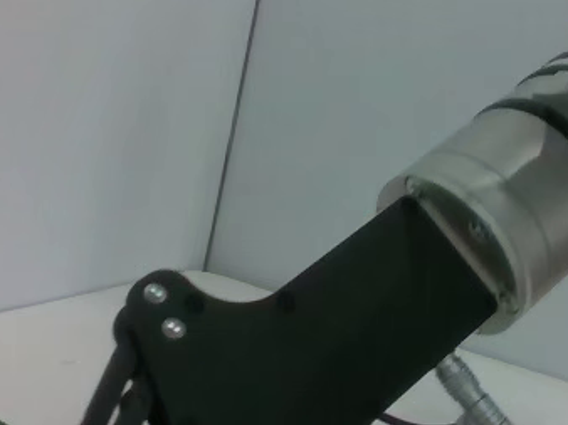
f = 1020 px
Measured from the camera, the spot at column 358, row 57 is 844 millimetres away.
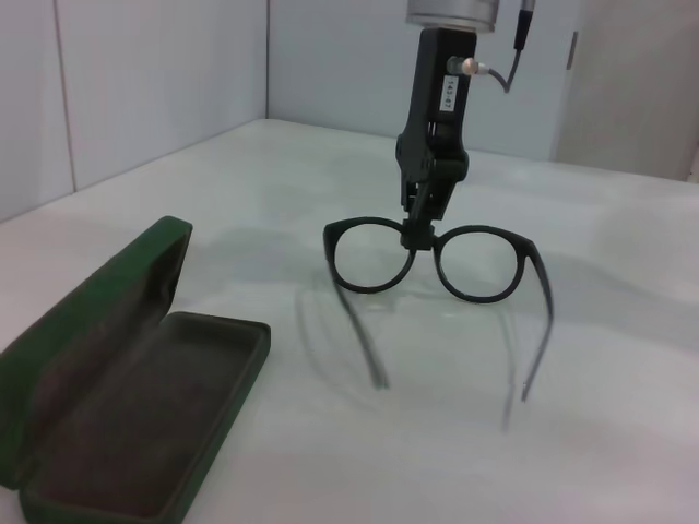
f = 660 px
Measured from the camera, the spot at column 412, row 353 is 409 millimetres away.
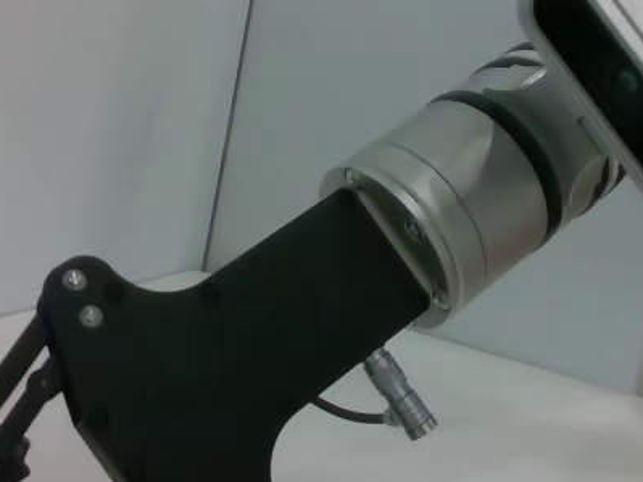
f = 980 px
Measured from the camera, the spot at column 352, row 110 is 841 millimetres away.
